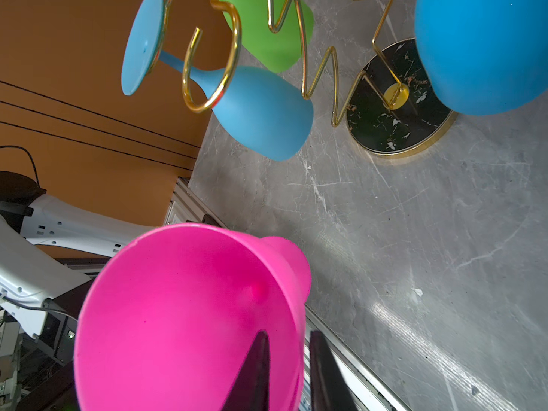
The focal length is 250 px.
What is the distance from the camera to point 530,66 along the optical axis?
4.89 inches

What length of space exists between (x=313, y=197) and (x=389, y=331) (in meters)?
0.222

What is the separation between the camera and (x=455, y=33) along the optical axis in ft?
0.404

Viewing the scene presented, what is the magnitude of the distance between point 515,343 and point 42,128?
86.9cm

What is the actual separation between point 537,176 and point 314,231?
11.18 inches

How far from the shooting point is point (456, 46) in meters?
0.128

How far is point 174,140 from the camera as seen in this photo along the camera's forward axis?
752mm

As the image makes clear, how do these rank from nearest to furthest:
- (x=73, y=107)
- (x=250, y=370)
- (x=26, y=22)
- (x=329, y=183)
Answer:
(x=250, y=370), (x=329, y=183), (x=26, y=22), (x=73, y=107)

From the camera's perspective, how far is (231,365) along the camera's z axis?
0.447ft

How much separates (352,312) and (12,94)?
744 millimetres

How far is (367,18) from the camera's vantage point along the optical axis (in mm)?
405

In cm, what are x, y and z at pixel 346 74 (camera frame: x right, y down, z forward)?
(12.6, -21.2, 42.1)

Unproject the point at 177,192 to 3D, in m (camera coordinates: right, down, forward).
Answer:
(-0.292, -0.040, 0.794)

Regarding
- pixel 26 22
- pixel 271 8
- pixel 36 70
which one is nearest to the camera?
pixel 271 8

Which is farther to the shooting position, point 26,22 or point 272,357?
point 26,22

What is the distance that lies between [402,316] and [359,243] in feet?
0.340

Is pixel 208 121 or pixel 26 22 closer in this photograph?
pixel 26 22

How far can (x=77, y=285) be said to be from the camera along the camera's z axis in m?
0.327

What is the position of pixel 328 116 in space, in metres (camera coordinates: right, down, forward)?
(0.098, -0.149, 0.437)

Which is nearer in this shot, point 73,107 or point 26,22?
point 26,22

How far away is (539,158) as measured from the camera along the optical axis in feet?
0.803

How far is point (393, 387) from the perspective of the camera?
0.319 m

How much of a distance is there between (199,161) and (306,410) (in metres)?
0.598
